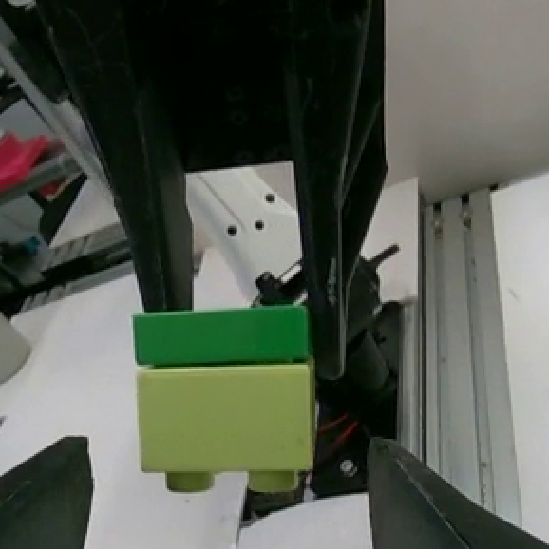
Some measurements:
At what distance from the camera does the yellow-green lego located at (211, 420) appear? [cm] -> 13.3 centimeters
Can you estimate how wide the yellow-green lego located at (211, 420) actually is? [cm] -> 1.8 centimeters
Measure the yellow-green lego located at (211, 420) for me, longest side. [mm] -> 31 millimeters
